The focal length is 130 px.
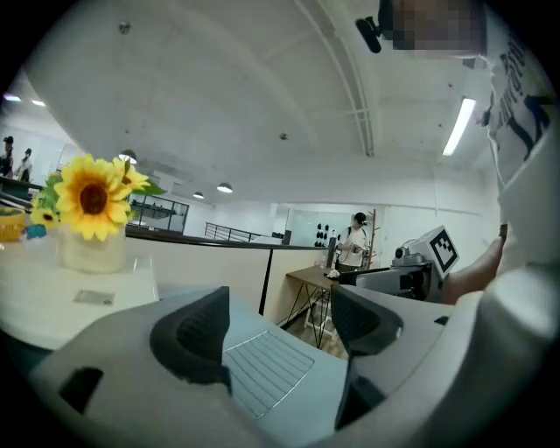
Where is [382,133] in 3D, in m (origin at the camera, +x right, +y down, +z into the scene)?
(2.112, -1.815, 1.976)

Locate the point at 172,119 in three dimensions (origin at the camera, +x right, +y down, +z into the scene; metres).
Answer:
(-2.597, -2.520, 2.200)

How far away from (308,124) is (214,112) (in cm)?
208.5

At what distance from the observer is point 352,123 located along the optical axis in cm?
212.5

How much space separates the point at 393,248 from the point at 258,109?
4126mm

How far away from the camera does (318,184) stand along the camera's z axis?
3255 mm

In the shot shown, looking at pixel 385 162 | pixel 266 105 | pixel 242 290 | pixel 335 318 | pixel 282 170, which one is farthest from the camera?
pixel 282 170

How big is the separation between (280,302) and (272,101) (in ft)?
10.705

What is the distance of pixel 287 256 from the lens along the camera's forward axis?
1.337m

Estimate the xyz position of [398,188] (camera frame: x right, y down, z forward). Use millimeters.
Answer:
(2558, -724, 2219)

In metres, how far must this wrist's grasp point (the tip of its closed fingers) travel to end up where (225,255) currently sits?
0.770

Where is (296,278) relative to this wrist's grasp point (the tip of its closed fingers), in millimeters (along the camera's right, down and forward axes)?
(167, 527, 1179)

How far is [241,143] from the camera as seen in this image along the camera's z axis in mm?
3235

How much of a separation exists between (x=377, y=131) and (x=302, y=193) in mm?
2281

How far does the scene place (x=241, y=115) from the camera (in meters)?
2.360

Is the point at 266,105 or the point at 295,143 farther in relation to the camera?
the point at 295,143

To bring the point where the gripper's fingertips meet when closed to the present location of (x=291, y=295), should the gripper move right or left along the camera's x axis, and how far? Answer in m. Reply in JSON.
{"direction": "right", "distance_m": 0.144}

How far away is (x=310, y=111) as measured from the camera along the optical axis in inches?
83.16

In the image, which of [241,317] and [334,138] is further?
[334,138]

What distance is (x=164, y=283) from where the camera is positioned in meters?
0.500

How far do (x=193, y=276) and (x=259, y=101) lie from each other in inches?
118.28

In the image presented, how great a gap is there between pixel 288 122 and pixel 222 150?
2174 mm

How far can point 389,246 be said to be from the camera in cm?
243.5

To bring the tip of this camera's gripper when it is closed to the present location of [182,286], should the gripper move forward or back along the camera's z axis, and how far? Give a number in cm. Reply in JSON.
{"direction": "forward", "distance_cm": 46.3}

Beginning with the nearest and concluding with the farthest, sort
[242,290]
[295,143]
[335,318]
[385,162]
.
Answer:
[335,318]
[242,290]
[385,162]
[295,143]

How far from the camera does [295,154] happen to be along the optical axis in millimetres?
3510

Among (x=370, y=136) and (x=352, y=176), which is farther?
(x=352, y=176)
